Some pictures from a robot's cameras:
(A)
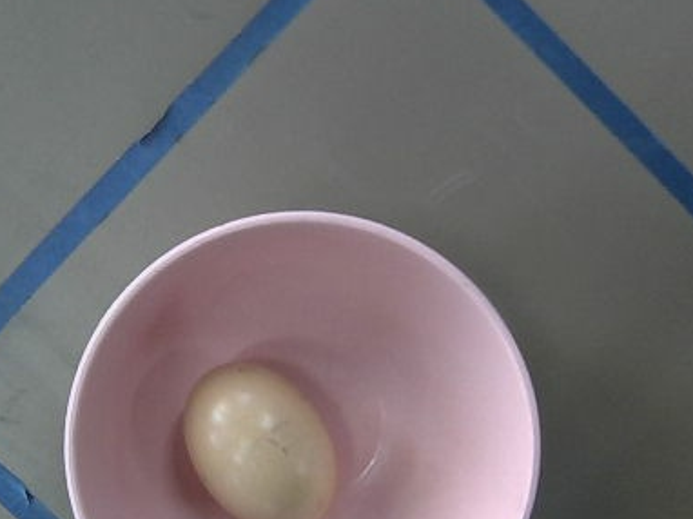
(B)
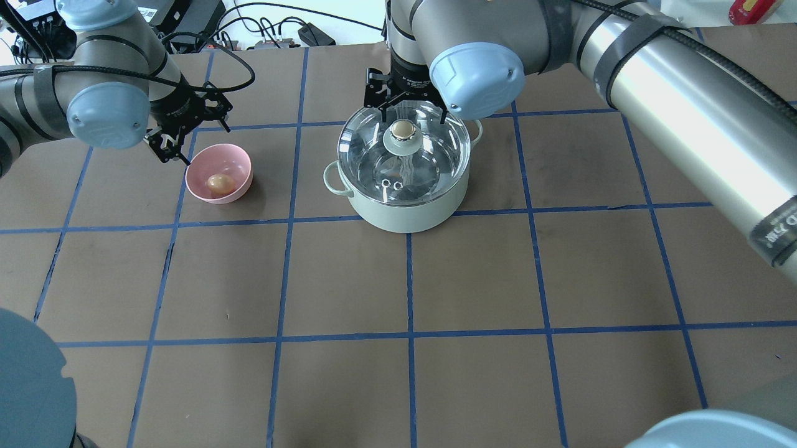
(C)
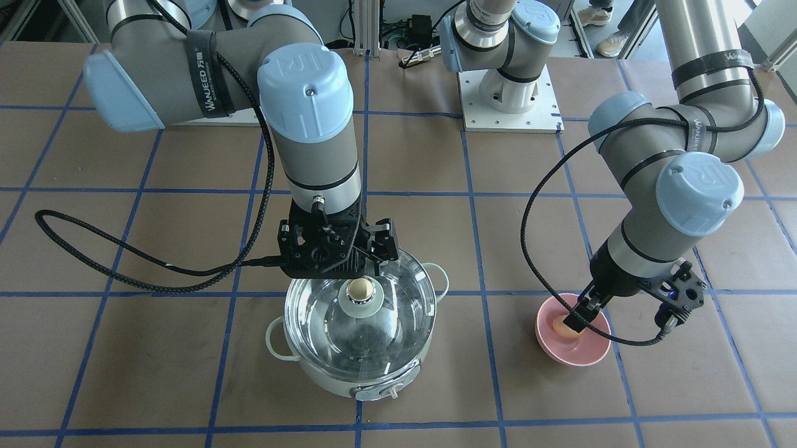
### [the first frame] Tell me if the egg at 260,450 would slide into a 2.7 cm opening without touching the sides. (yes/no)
No.

